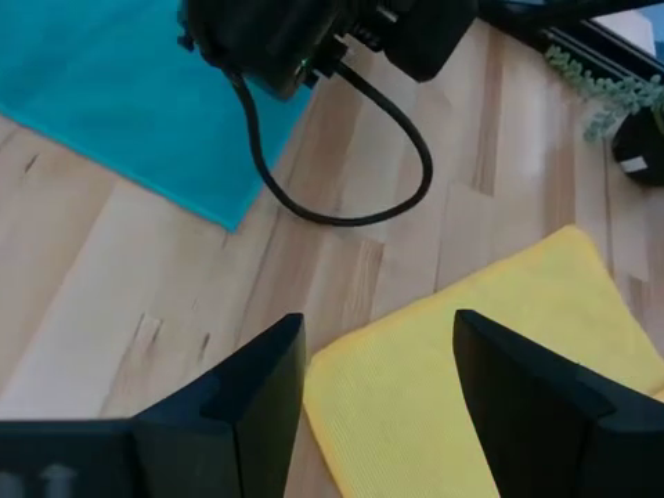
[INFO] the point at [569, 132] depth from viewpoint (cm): 44.8
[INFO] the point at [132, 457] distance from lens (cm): 3.5
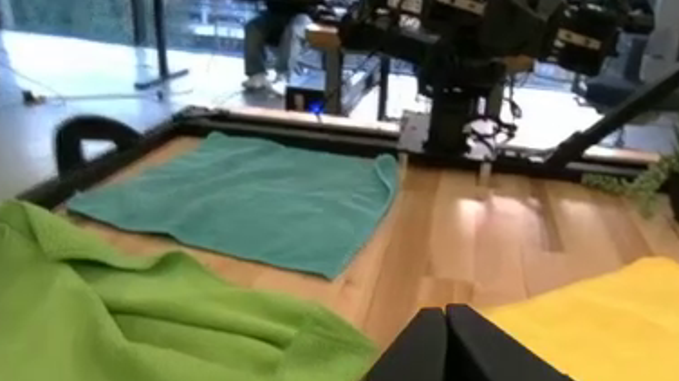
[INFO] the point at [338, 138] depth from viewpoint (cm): 80.2
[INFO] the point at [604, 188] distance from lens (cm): 70.9
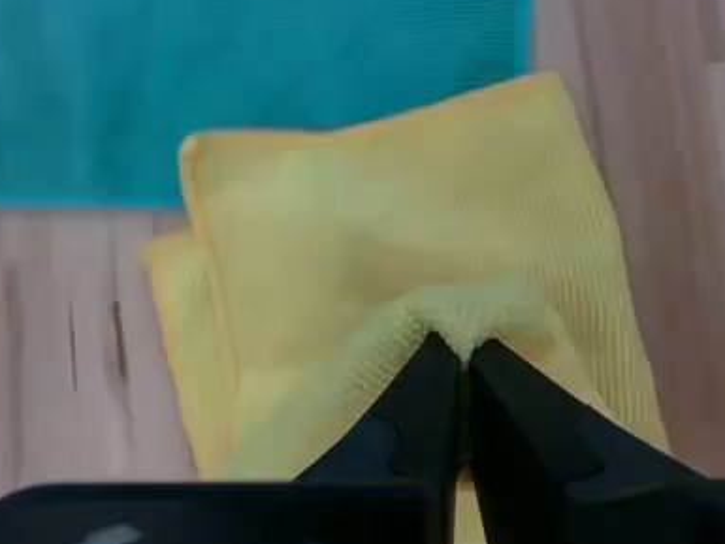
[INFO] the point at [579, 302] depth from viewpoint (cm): 16.7
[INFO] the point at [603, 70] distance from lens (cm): 18.4
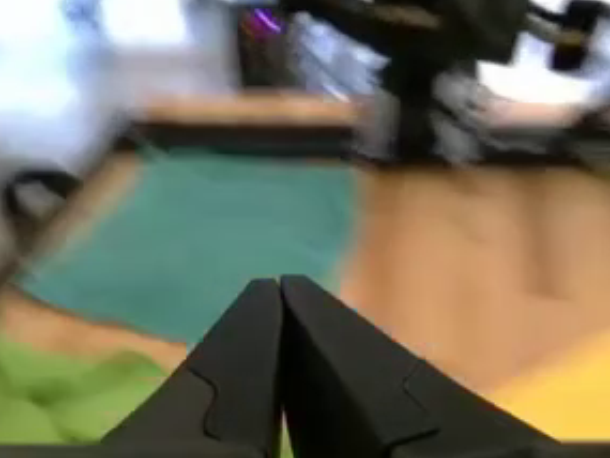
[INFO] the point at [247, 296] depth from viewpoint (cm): 9.7
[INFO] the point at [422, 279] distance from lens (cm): 62.5
